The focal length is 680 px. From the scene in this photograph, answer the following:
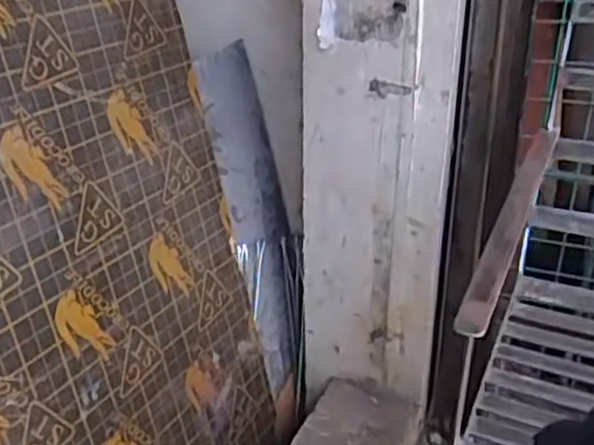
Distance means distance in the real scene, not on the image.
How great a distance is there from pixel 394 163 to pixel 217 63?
1.021 ft

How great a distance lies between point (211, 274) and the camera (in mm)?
1008

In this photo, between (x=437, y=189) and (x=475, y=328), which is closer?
(x=475, y=328)

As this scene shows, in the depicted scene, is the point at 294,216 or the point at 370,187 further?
the point at 294,216

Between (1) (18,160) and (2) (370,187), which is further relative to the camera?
(2) (370,187)

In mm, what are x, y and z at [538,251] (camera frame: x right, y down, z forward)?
(371, 45, 1130)

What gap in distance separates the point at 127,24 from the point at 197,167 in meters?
0.23

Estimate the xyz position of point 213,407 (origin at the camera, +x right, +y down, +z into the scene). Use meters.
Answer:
(-0.126, 0.277, 1.011)

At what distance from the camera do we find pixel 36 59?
2.372 feet

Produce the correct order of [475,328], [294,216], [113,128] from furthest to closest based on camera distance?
[294,216] > [113,128] > [475,328]

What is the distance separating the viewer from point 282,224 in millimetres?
1243

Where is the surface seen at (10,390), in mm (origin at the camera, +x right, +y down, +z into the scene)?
(-306, 180, 695)

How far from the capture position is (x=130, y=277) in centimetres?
85.8

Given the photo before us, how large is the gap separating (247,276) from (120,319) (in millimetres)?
309

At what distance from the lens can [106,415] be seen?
0.82 metres

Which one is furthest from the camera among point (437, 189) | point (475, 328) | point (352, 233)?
point (352, 233)

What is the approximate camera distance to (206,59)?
1.01m

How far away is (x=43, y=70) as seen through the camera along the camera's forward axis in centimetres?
73.2

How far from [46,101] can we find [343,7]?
0.41m

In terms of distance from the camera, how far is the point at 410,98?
36.62 inches

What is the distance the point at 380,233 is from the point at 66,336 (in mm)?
492

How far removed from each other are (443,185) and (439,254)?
11.0 cm

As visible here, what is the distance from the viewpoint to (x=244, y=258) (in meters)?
1.11
